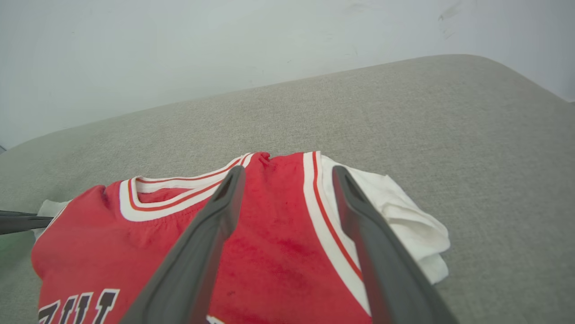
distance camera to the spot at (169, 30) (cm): 48.6
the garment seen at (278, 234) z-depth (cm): 16.3
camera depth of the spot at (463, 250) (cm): 14.8
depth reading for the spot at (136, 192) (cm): 23.0
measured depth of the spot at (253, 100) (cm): 36.2
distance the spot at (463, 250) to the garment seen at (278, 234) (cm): 13.0
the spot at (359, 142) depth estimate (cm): 23.6
